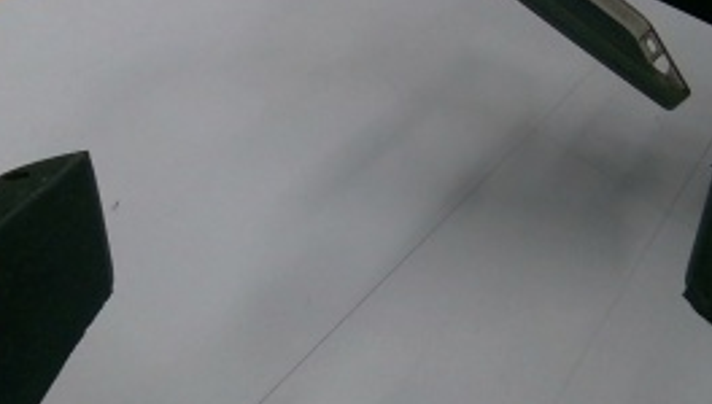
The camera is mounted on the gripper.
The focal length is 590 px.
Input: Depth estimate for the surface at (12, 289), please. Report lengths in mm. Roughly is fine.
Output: about 67 millimetres
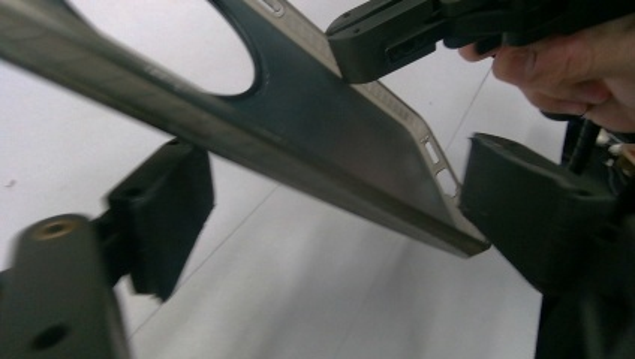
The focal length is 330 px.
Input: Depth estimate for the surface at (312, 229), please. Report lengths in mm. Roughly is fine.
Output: about 222 millimetres
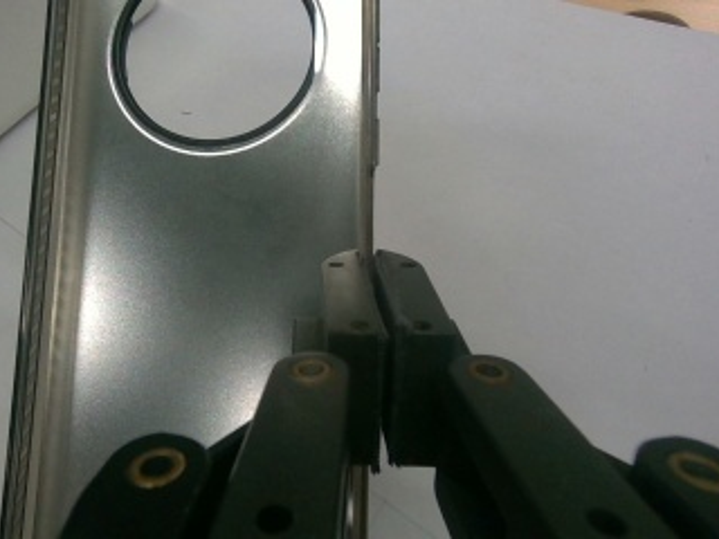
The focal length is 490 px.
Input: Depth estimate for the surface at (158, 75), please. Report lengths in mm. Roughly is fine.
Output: about 319 millimetres
